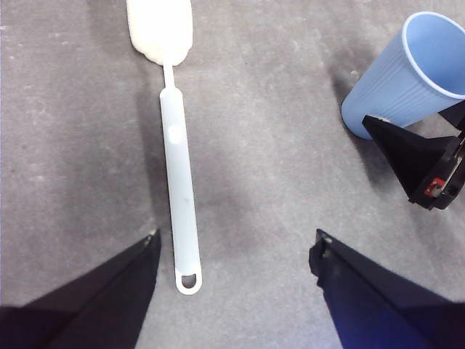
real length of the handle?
approx. 16.9 centimetres

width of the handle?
approx. 1.8 centimetres

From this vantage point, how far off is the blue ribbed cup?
approx. 26.9 centimetres

